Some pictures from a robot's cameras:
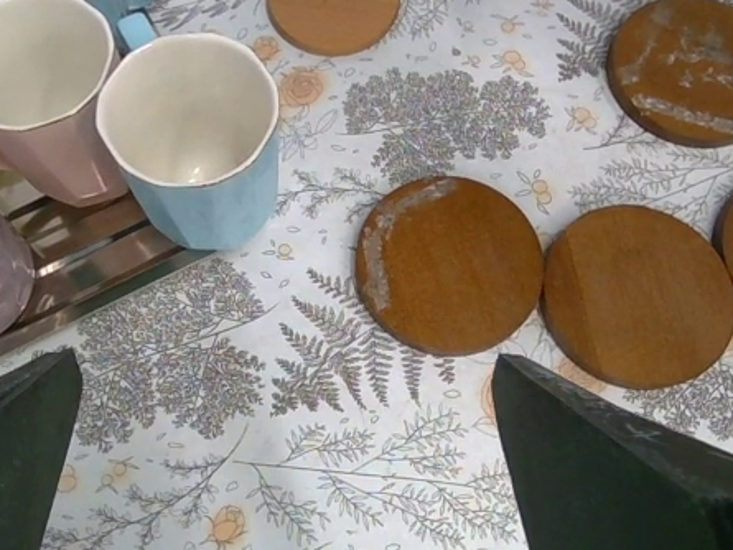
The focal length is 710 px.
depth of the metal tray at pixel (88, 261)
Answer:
about 413 mm
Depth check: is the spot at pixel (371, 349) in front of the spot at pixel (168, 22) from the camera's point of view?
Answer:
yes
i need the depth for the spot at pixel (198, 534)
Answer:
about 370 mm
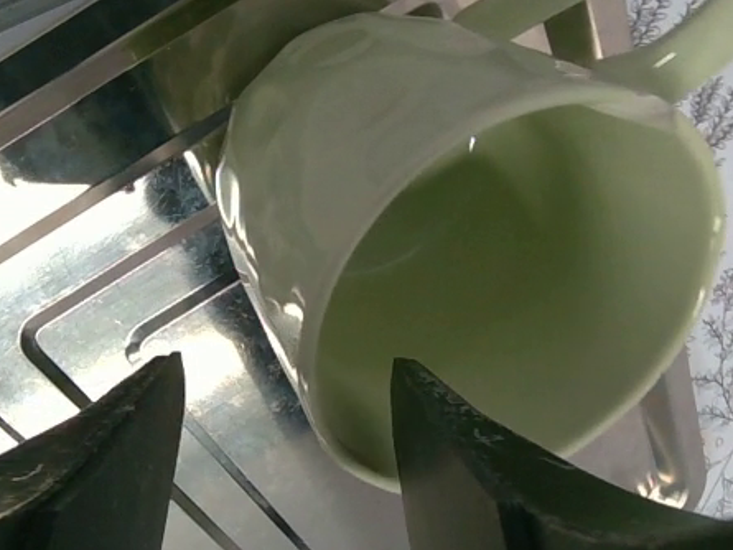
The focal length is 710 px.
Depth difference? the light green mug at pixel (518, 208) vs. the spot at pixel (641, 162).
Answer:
about 45 mm
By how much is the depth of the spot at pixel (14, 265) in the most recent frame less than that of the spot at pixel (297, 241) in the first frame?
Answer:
247 mm
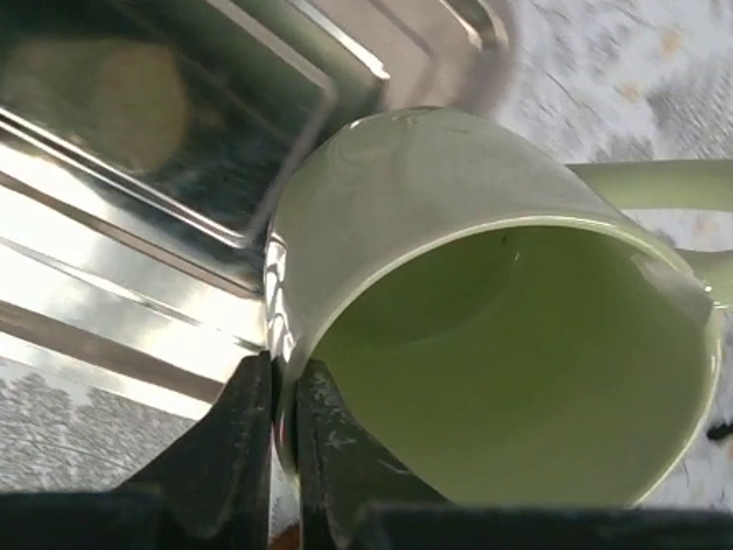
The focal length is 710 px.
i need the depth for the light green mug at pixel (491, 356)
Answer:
about 198 mm
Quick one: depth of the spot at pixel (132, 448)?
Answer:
about 341 mm
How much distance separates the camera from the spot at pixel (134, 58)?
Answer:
about 279 mm
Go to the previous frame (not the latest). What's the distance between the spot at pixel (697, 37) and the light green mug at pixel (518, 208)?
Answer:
about 72 mm
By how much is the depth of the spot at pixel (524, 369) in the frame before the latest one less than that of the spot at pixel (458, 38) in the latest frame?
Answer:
186 mm
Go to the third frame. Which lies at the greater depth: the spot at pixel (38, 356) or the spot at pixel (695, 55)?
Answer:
the spot at pixel (695, 55)
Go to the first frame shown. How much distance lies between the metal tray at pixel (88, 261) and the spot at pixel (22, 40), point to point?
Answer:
about 130 mm
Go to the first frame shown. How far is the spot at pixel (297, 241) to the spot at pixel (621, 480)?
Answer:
about 345 mm
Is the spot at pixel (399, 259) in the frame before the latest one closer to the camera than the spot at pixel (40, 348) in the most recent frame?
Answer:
yes
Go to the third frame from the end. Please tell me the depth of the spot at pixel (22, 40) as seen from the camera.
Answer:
about 353 mm
